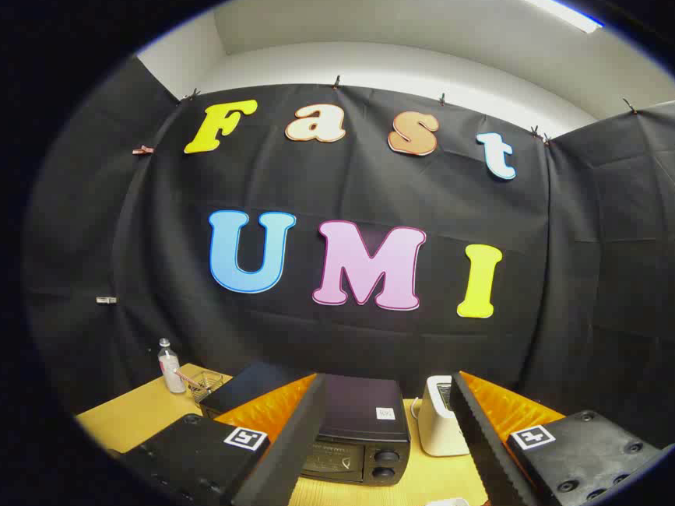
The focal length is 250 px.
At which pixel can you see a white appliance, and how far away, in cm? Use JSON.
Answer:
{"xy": [440, 426], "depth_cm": 33.5}

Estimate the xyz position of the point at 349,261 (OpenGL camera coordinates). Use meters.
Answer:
(0.037, -0.033, -0.822)

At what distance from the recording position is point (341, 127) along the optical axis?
0.886 meters

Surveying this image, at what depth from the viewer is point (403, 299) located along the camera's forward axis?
2.639 ft

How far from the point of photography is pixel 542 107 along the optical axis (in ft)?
3.078

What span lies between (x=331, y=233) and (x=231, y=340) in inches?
21.59

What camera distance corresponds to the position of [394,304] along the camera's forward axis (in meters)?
0.803

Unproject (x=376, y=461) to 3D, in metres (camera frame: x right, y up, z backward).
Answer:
(0.032, -0.321, -0.229)

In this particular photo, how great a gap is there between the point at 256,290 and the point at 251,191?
39.1cm

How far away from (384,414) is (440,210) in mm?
762

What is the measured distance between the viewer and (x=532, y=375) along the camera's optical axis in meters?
0.730

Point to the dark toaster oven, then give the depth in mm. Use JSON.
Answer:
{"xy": [358, 437], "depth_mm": 249}

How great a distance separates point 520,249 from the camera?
0.820 m

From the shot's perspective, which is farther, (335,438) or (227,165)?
(227,165)

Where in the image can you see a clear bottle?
[170, 367]

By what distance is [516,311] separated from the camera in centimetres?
79.5

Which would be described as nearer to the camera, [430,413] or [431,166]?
[430,413]

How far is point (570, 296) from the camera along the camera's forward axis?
0.690 meters

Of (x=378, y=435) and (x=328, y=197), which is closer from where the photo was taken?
(x=378, y=435)

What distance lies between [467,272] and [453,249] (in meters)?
0.107

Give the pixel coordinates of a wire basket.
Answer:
[206,383]
